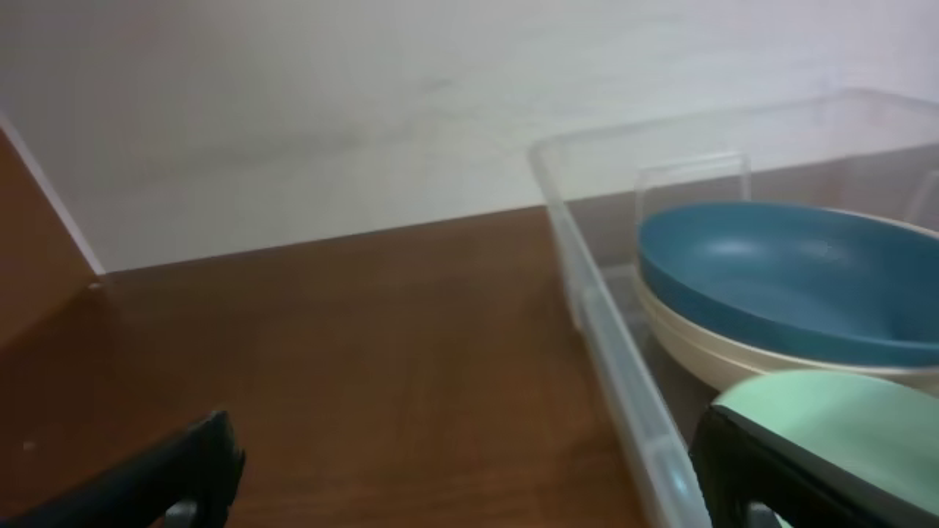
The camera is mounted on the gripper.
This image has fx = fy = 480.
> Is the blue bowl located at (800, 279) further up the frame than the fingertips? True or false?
true
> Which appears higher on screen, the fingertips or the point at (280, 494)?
the fingertips
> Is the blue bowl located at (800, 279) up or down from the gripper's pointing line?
down
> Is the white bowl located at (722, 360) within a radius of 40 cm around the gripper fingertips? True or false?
true
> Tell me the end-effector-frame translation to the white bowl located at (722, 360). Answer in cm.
right: 14 cm / down: 9 cm / forward: 14 cm
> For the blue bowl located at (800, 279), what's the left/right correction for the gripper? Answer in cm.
right: 25 cm
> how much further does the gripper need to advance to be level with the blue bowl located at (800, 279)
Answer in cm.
24 cm
